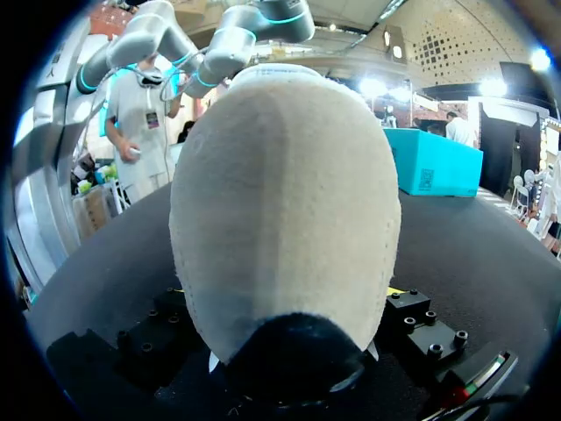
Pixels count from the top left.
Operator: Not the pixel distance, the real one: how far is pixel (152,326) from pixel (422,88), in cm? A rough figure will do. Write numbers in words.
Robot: Six hundred nineteen centimetres.
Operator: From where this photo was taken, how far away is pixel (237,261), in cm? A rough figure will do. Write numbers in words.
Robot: Four centimetres.
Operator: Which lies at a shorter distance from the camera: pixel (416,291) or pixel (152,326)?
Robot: Pixel (152,326).
